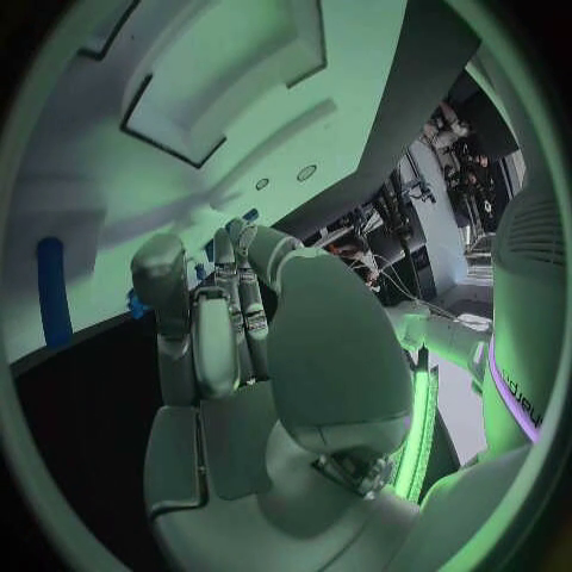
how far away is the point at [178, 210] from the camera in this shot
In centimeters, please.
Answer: Looks like 9.4 cm.
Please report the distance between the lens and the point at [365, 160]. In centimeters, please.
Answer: Estimated at 19.6 cm.
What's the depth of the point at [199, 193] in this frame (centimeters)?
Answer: Roughly 9.6 cm from the viewpoint.
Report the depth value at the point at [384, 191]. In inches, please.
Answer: Roughly 18.8 in.
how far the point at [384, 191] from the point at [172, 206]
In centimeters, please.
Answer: 63.8 cm or so.
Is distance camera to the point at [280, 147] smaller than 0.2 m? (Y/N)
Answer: Y
